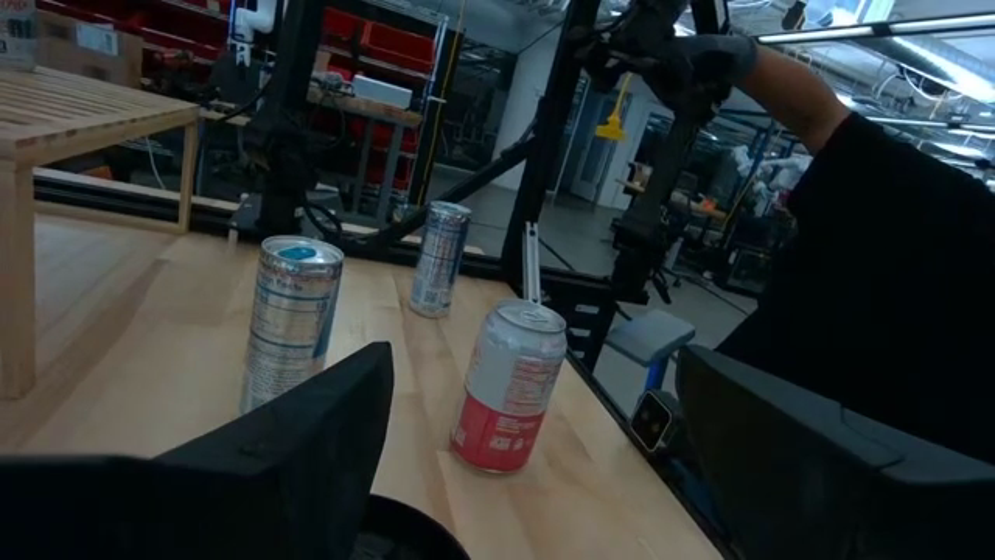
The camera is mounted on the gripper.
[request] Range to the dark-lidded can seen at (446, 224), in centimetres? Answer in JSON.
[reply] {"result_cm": 59.8}
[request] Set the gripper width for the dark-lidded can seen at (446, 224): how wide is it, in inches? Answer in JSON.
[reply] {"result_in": 1.9}
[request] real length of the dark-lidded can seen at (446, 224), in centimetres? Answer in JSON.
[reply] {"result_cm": 14.2}
